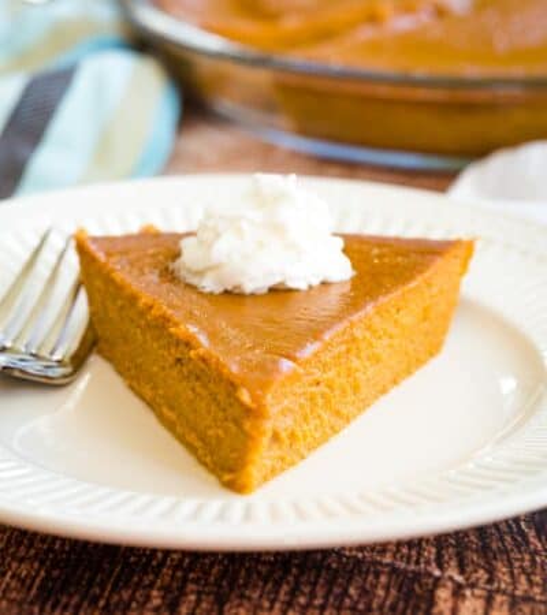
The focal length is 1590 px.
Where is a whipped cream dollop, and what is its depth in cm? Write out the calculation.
Location: (264, 242)
Endpoints: (174, 263), (339, 237)
Apparent size = sqrt((339 - 174)**2 + (263 - 237)**2) = 167 px
Real size ~ 4.2 cm
Depth = focal length * real size / apparent size = 1590 * 4.2 / 167 = 40.0 cm
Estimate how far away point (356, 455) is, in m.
0.376
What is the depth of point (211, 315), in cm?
38.2
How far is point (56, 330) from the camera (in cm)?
41.9
